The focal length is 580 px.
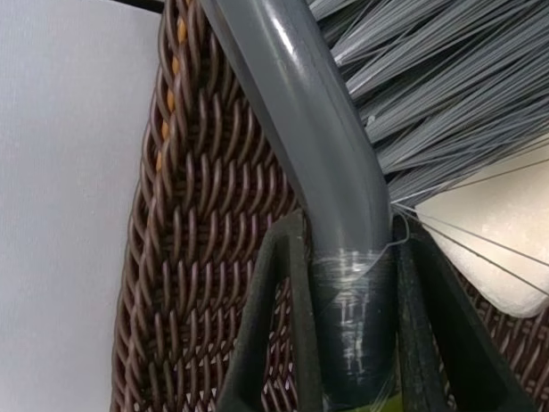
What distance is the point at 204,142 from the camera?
0.193 m

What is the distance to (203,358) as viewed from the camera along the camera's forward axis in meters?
0.226

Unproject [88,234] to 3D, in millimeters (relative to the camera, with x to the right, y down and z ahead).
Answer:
(-63, 10, 197)

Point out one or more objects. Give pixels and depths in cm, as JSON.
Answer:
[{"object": "brush", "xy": [305, 109], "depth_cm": 10.2}]

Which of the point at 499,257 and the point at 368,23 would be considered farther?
the point at 499,257

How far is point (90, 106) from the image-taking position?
0.183 m

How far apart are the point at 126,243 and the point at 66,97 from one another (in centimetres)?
5.6

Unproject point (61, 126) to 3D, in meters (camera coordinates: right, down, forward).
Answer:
(-0.064, -0.024, 0.179)

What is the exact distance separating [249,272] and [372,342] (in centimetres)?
12.4

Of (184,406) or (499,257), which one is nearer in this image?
(499,257)

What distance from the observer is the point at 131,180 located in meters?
0.202

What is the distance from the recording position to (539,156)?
0.165 meters

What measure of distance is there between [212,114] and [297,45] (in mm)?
95

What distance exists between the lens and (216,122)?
0.194 meters

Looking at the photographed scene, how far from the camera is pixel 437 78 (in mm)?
115

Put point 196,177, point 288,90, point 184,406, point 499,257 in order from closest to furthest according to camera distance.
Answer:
point 288,90
point 499,257
point 196,177
point 184,406

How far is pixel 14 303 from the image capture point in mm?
186
